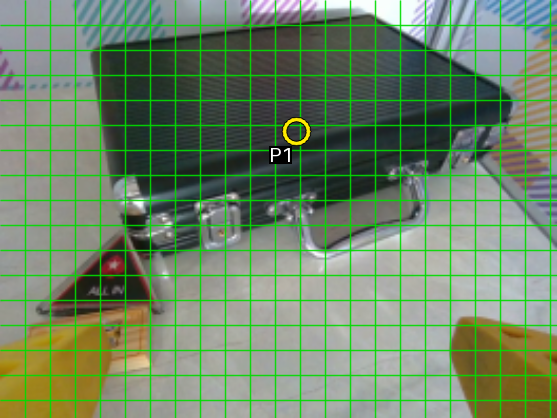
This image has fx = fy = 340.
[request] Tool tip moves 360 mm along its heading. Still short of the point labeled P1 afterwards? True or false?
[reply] false
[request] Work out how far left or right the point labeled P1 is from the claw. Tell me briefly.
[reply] About 12 mm to the right, I think.
